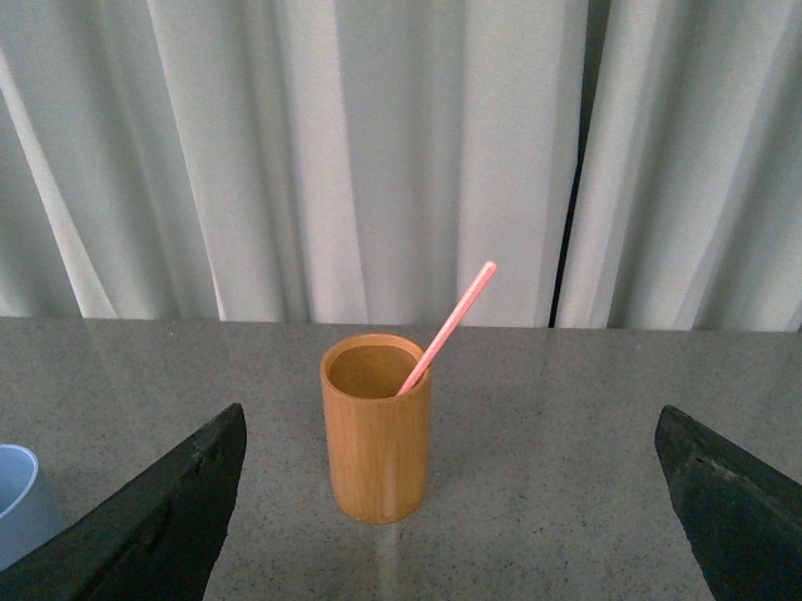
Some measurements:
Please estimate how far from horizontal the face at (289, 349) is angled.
0 deg
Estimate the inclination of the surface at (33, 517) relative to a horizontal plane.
83 deg
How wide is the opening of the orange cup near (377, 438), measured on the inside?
0.071 meters
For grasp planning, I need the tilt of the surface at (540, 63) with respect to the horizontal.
84 deg
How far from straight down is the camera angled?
62 deg
